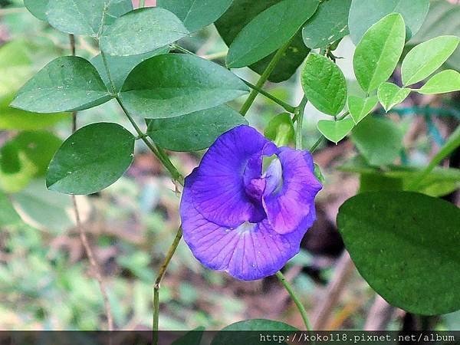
the small green leaflet at [179, 86] end-to-end length - 0.037 meters
width of the green stem at [154, 148] - 0.002 meters
the purple flower at [248, 204]_width - 0.041 meters
